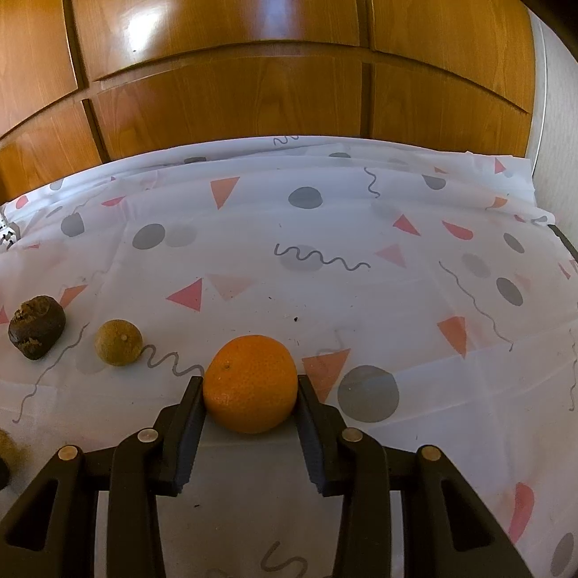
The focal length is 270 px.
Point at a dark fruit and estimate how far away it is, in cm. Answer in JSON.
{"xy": [37, 327], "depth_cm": 13.7}
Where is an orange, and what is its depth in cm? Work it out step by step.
Pixel: (250, 383)
Opposite edges: (202, 384), (298, 384)
Size in pixels = 298 − 202 = 96 px
Actual size ≈ 3.7 cm
Depth = focal length × actual size / size in pixels = 270 × 3.7 / 96 = 10.4 cm
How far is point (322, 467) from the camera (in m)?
0.067
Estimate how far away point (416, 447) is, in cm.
9.3
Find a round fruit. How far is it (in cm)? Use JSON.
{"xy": [119, 343], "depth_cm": 12.8}
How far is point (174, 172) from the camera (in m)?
0.292
